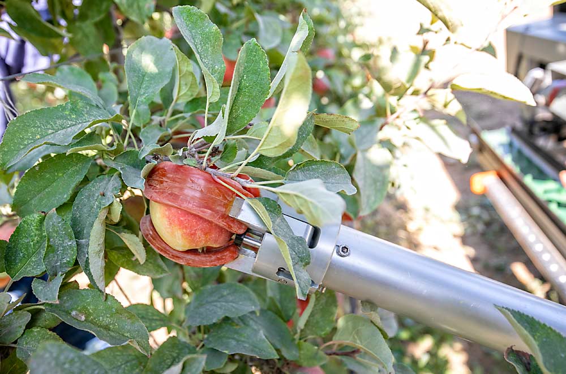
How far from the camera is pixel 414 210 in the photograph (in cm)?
240

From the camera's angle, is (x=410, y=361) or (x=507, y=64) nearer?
(x=410, y=361)

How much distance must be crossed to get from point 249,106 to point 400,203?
220cm

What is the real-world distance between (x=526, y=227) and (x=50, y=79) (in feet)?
4.76

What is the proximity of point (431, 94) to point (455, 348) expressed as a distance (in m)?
1.30

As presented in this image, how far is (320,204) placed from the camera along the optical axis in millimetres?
283

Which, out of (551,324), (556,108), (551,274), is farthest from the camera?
(556,108)

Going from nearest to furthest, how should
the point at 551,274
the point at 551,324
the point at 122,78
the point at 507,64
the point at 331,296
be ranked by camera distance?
the point at 551,324 → the point at 331,296 → the point at 122,78 → the point at 551,274 → the point at 507,64

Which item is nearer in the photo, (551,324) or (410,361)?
(551,324)

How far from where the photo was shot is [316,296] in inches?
23.6

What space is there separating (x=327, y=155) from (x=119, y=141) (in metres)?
0.33

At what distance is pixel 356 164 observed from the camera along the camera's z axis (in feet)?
2.05

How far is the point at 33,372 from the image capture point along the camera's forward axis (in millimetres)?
304

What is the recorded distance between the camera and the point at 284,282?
0.41 metres

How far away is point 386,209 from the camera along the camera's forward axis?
242 cm

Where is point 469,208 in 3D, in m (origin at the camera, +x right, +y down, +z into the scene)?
(1.02, 0.12, 2.39)

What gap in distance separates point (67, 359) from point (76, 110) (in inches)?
9.5

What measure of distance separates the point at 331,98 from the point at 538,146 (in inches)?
40.2

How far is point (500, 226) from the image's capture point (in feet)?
7.43

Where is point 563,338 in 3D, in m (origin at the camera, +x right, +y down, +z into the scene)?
(0.22, 0.12, 0.34)

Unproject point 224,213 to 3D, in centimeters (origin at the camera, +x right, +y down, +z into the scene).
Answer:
(-5, 2, 38)

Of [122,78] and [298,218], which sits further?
[122,78]

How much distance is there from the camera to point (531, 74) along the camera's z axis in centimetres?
172
